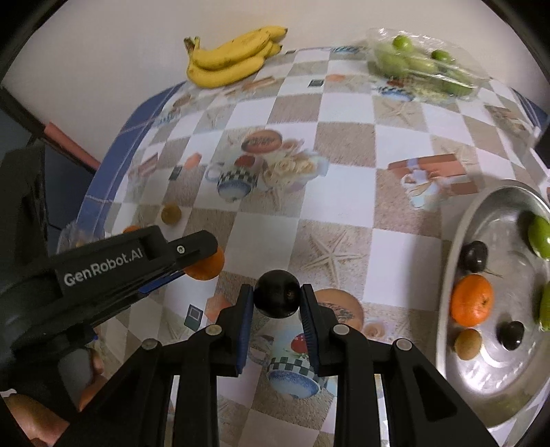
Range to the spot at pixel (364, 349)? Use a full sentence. In camera coordinates, the spot at pixel (364, 349) has a depth of 0.065 meters.
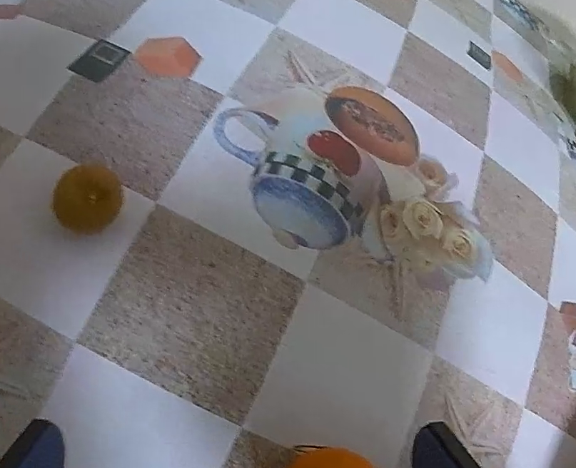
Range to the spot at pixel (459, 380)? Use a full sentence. In camera coordinates, the spot at pixel (459, 380) has a depth of 0.181 meters.
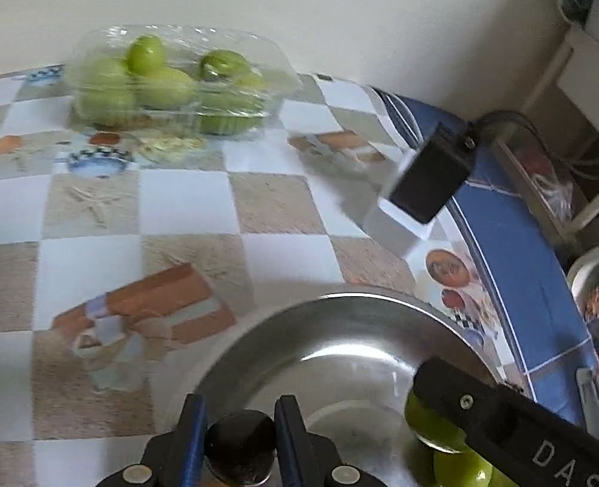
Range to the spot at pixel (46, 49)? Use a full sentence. In camera coordinates, the spot at pixel (46, 49) has a depth of 0.298 meters.
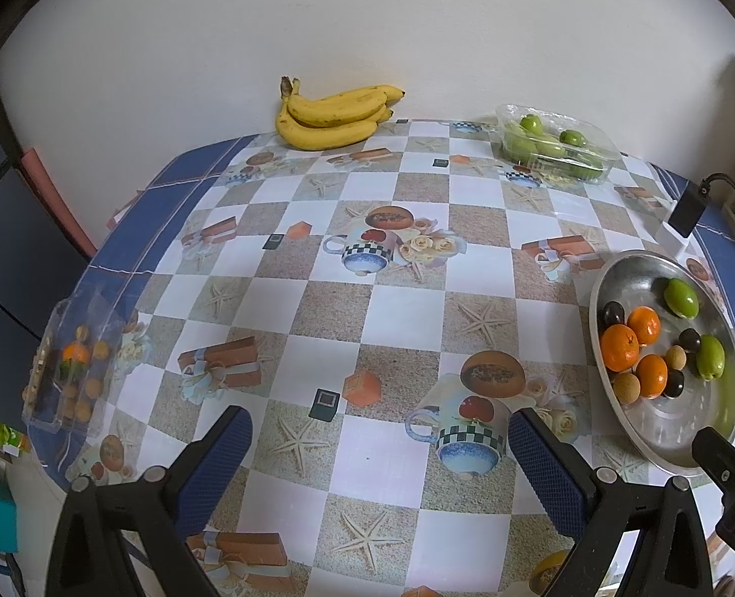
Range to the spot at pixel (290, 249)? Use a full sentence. In camera coordinates, the spot at pixel (290, 249) has a depth of 0.335 meters.
